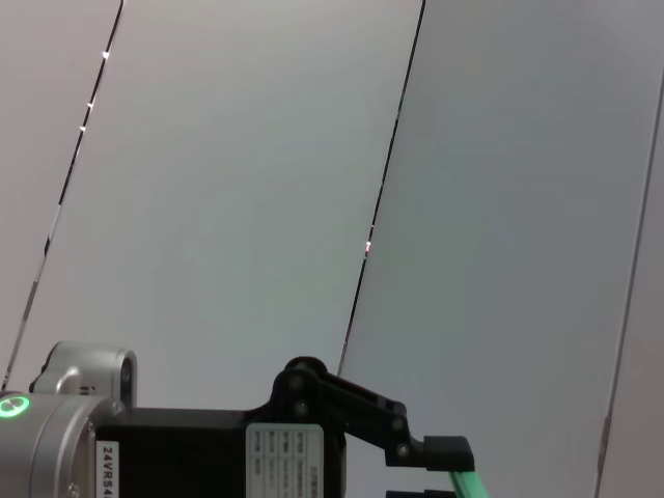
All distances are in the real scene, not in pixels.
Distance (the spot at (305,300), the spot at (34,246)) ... 13.2 inches
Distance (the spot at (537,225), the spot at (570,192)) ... 1.9 inches
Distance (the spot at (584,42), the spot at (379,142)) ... 12.2 inches
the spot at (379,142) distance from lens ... 36.0 inches
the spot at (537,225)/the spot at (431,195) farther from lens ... The spot at (431,195)
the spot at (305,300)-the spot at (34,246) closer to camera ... The spot at (34,246)
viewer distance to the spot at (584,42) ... 27.5 inches
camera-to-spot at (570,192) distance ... 25.9 inches
